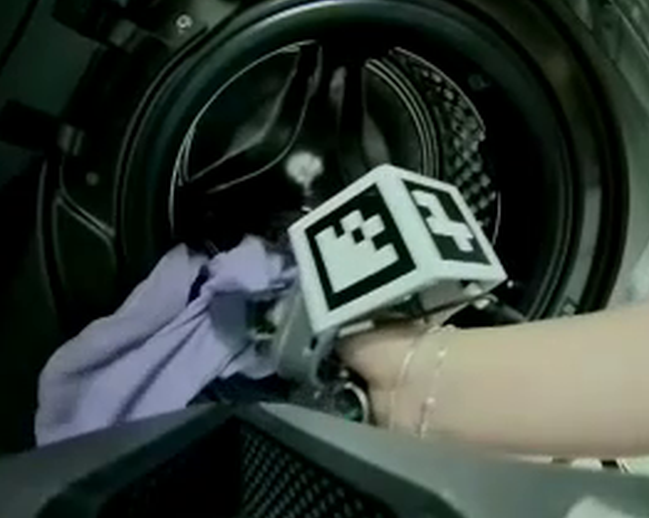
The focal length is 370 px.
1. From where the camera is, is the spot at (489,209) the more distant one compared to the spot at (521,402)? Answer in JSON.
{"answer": true}
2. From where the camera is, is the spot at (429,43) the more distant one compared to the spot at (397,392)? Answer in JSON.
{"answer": true}
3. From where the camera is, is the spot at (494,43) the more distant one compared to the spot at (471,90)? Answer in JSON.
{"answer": false}
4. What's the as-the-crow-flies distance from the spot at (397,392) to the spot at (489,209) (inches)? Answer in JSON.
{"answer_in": 10.7}
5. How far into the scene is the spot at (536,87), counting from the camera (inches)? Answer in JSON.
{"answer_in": 10.6}
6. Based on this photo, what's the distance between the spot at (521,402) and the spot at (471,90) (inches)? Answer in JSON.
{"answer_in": 10.0}
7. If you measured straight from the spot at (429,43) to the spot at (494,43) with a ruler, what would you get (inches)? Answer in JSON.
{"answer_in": 1.9}
